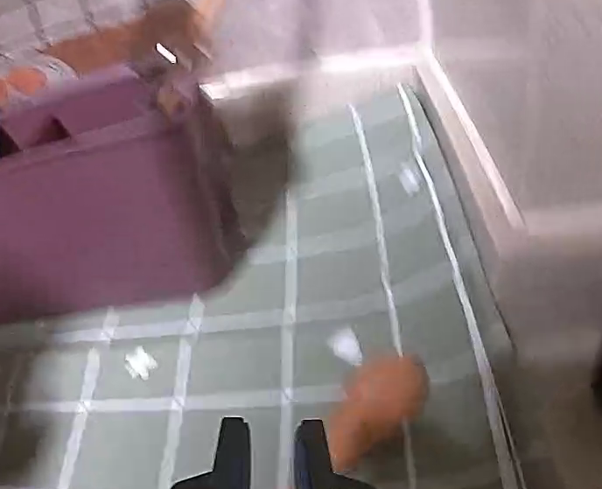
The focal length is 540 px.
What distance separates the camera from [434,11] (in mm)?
320

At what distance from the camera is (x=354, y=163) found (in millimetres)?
332

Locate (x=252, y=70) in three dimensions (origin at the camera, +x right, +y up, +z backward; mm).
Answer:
(-33, 124, -368)

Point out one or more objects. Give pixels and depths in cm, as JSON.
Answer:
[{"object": "wooden spoon", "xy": [359, 409], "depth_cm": 20.3}]

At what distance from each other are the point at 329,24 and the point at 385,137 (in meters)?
0.09

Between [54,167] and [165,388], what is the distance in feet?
0.37

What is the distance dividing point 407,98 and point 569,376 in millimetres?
210

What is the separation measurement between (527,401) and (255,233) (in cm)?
18.5

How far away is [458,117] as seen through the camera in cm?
28.0

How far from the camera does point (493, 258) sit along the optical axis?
207mm

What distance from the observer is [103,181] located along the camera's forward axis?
0.759 ft

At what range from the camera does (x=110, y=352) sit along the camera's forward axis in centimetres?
25.9

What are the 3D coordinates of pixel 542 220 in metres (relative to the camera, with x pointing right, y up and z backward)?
(0.096, 0.011, -0.201)

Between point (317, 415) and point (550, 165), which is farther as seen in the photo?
point (317, 415)

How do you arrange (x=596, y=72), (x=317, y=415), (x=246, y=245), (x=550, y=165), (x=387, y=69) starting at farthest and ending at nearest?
1. (x=387, y=69)
2. (x=246, y=245)
3. (x=317, y=415)
4. (x=550, y=165)
5. (x=596, y=72)

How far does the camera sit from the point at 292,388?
0.23m

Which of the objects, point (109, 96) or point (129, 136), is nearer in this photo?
point (129, 136)

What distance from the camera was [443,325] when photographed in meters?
0.22
